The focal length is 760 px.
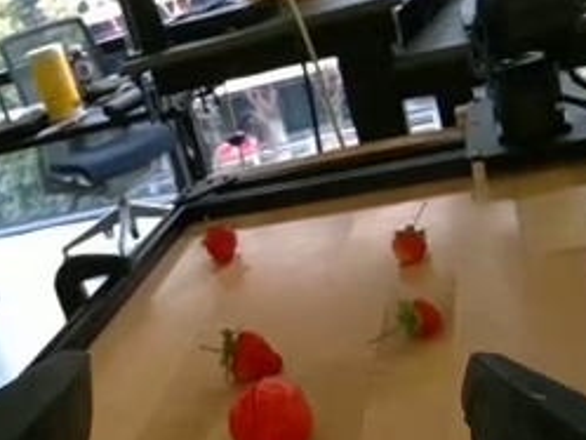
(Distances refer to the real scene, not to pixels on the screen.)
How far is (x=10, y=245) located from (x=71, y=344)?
326.2 centimetres

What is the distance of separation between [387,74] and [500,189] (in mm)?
428

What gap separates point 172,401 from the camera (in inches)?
19.50

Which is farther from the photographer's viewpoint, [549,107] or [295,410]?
[549,107]

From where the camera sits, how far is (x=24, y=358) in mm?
2403

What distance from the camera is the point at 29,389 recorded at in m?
0.09

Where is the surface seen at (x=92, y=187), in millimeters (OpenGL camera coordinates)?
(-865, 140, -3216)

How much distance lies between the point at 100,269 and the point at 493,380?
0.64 metres

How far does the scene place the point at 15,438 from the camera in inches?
2.90

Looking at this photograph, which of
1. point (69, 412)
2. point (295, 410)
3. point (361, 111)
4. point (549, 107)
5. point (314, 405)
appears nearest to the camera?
point (69, 412)

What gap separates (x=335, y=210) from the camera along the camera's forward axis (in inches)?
30.35

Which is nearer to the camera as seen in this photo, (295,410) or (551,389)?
(551,389)

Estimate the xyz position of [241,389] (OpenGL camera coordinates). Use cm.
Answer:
(-3.5, -11.0, -48.9)

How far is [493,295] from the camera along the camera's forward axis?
531 millimetres

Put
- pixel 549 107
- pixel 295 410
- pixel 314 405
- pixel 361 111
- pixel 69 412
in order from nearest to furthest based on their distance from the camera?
1. pixel 69 412
2. pixel 295 410
3. pixel 314 405
4. pixel 549 107
5. pixel 361 111

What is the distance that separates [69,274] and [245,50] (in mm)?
557

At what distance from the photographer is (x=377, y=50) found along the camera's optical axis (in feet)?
3.57

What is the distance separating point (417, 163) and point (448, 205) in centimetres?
9.3

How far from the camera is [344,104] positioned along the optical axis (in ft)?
3.70

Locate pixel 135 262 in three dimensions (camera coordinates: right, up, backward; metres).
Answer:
(-0.153, -0.041, -0.720)

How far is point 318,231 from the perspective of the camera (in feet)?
2.38

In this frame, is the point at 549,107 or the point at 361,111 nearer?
the point at 549,107

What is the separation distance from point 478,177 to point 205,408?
1.256 ft
